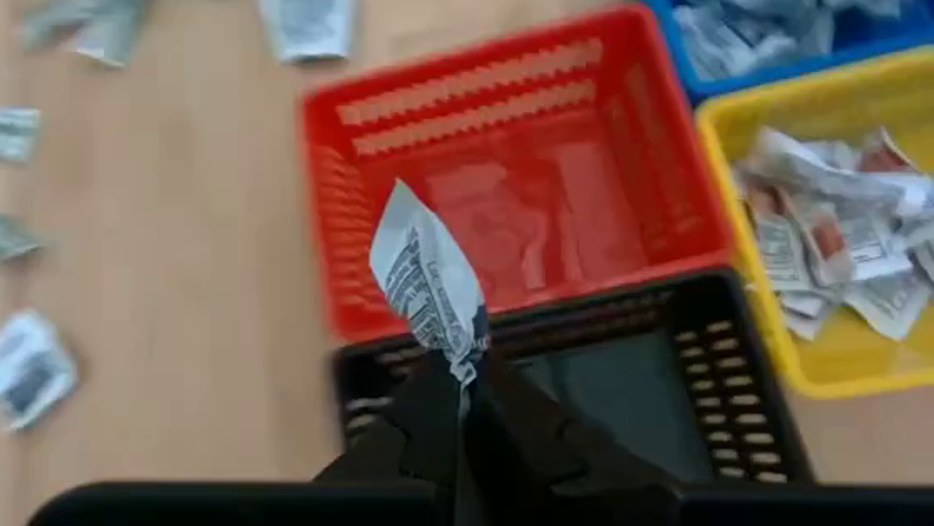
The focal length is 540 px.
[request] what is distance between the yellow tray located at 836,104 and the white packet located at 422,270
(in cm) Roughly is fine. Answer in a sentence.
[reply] The distance of the yellow tray located at 836,104 from the white packet located at 422,270 is about 21 cm.
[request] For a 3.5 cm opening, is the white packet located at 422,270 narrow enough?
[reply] Yes.
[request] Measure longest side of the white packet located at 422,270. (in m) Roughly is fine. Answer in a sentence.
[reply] The longest measurement of the white packet located at 422,270 is around 0.03 m.
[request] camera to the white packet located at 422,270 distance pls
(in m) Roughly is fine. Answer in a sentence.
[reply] The range from the camera to the white packet located at 422,270 is 0.10 m.
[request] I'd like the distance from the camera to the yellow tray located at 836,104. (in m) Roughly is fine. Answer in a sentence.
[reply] In camera coordinates, the yellow tray located at 836,104 has a depth of 0.21 m.
